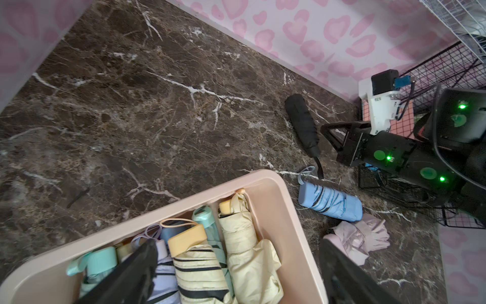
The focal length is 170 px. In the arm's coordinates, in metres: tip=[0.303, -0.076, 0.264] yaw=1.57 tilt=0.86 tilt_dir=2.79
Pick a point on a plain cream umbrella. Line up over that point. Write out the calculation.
Plain cream umbrella: pixel (252, 260)
Spot straight below the gripper: (192, 226)
Gap right in the image ≈ 0.099 m
Gap up in the image ≈ -0.050 m
Image right, in the arm's axes = (cos(yaw), sin(yaw)) = (cos(1.57), sin(1.57)) = (0.001, 1.000)
Image up, in the arm's axes = (-sin(yaw), cos(yaw)) = (-1.000, 0.001)
Move = gap right · image right + gap up · image up = 0.099 · (0.001, 1.000) + (-0.050) · (-1.000, 0.001) = (0.050, 0.099) m
Goal = tip + move = (0.303, -0.076) + (0.050, 0.099) = (0.353, 0.023) m
Distance to move = √(0.050² + 0.099²) = 0.111 m
Lined up to begin with (within 0.02 m)? 0.111 ≥ 0.02, so no
